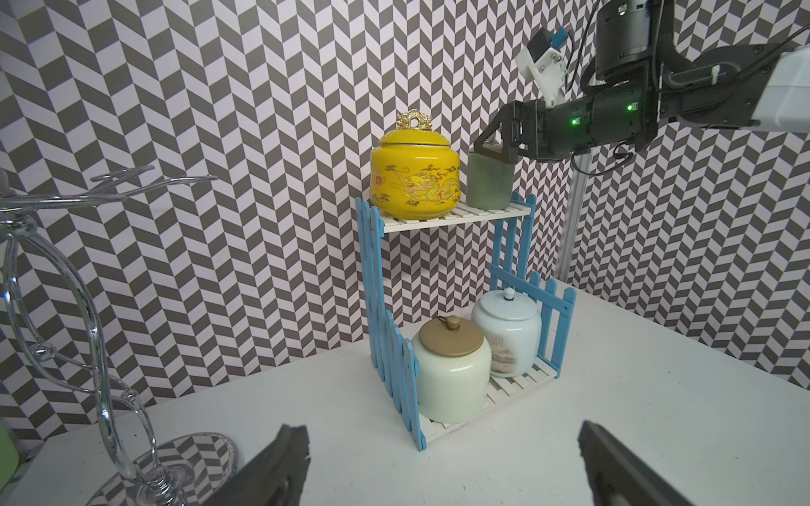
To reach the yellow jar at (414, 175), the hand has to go left.
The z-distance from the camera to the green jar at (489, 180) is 46.6 cm.
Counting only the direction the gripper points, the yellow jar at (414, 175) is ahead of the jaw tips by 31.4 cm.
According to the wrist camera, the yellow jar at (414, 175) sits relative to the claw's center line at 2.7 cm up.
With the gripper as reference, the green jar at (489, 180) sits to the right.
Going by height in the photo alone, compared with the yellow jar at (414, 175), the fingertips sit lower.
